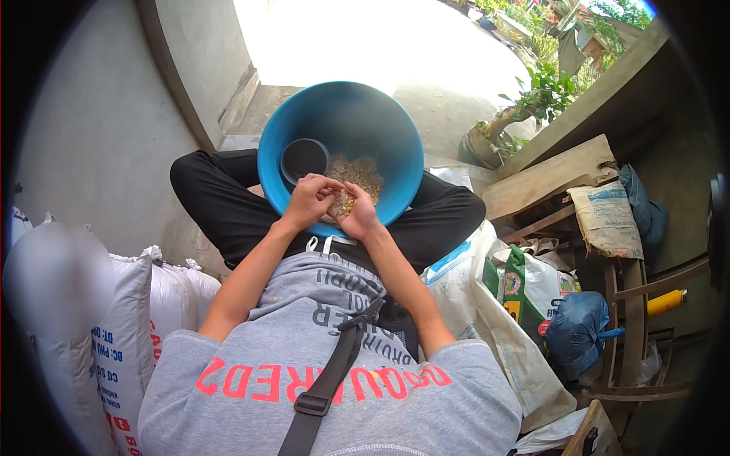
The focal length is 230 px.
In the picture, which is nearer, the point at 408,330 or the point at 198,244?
the point at 408,330

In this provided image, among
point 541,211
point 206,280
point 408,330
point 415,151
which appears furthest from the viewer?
point 541,211

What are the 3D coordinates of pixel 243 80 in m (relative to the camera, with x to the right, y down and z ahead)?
(-0.905, -1.093, 1.228)

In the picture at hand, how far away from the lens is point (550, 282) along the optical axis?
57.3 cm

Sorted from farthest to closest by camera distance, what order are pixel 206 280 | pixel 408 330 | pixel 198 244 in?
pixel 198 244
pixel 206 280
pixel 408 330

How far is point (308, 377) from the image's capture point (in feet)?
0.673

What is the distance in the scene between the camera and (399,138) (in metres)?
0.548

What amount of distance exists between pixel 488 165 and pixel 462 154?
0.762ft

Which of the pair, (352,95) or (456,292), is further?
(456,292)

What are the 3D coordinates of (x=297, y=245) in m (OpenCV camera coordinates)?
(-0.146, 0.025, 0.458)

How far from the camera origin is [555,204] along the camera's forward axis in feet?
3.771

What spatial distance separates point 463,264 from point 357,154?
596 mm

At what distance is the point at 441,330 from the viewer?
1.341ft

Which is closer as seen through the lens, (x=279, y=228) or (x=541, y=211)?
(x=279, y=228)

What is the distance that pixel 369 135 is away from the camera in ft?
1.892

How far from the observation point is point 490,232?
3.131ft

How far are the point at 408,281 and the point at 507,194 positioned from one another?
39.77 inches

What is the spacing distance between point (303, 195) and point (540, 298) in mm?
726

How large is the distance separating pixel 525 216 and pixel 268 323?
167.2cm

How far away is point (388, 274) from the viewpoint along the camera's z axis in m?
0.468

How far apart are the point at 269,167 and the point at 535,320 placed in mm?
865

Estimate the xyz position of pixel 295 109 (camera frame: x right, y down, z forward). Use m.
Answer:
(-0.171, -0.284, 0.465)

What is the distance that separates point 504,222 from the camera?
1.304 m
